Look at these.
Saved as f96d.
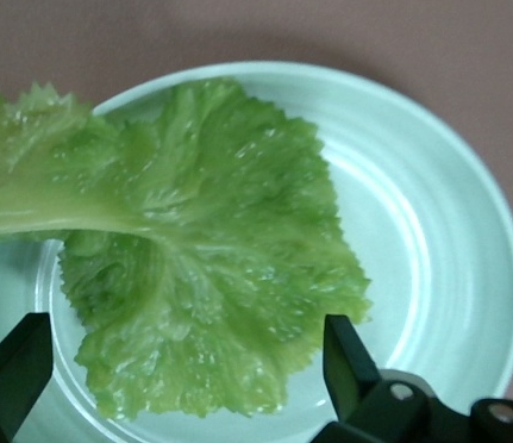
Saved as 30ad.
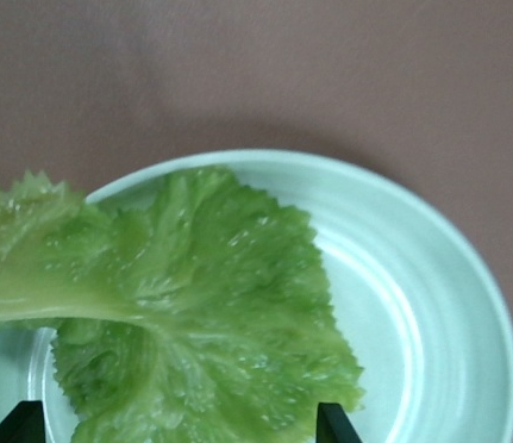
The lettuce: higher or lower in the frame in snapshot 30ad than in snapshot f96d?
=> lower
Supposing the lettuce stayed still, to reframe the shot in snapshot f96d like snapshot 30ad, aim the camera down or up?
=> up
